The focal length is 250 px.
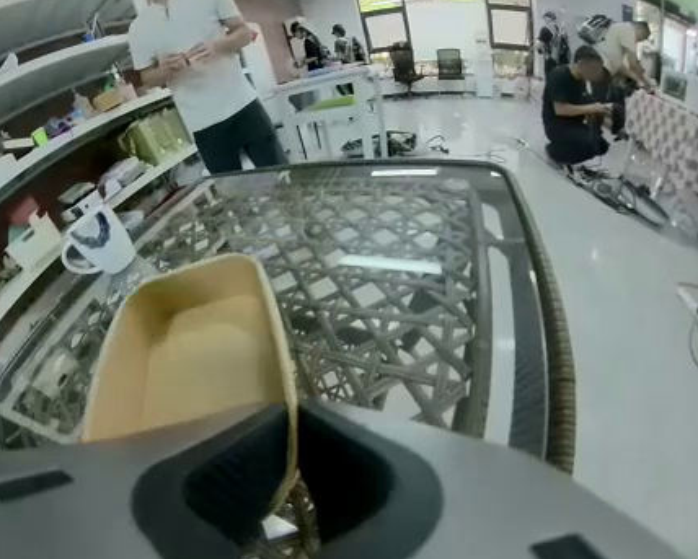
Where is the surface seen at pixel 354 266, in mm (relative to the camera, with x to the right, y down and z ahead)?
(6, -12, 234)

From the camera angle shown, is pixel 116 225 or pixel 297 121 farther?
pixel 297 121

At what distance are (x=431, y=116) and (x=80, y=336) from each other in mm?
4019

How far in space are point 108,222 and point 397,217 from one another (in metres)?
0.381

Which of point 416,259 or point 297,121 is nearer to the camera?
point 416,259

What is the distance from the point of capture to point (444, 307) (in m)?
0.192

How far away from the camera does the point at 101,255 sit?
0.234 m

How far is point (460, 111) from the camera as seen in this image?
3210 millimetres

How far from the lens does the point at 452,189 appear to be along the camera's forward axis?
0.301 metres

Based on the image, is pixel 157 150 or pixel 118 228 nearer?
pixel 118 228

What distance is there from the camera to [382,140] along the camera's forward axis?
6.592 feet

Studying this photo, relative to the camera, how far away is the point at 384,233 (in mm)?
262

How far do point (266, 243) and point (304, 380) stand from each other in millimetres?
177

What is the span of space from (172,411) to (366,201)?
298 mm

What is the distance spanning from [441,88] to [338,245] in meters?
5.772

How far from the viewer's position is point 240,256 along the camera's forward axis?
153 mm

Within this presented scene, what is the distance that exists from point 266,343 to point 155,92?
1800 mm

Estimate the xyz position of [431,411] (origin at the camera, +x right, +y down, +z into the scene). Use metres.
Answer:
(0.052, 0.079, 0.141)

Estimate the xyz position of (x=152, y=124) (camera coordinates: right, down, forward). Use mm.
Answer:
(-1116, -953, 1022)

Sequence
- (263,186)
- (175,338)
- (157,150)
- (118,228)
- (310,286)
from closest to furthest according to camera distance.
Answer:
1. (175,338)
2. (310,286)
3. (118,228)
4. (263,186)
5. (157,150)

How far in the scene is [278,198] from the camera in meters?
0.357

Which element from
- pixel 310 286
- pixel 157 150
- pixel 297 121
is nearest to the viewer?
pixel 310 286

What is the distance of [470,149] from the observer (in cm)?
210.5
